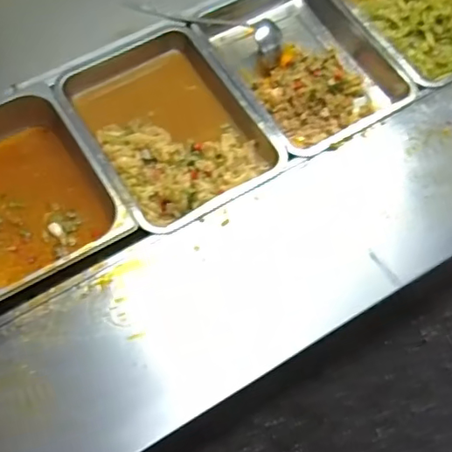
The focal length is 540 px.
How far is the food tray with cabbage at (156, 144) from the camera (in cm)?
89.6
